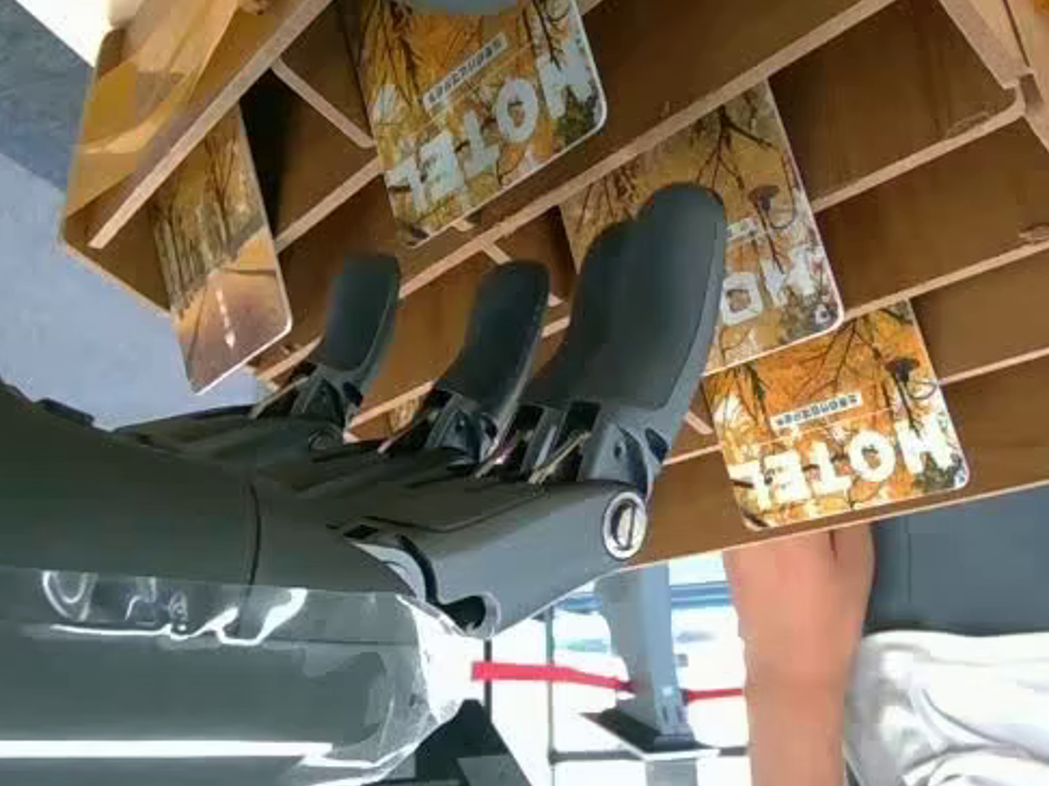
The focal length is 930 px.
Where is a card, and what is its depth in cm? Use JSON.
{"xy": [832, 413], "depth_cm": 20.6}
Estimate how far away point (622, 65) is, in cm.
17.0
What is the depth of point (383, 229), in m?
0.211
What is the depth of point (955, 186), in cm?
16.9
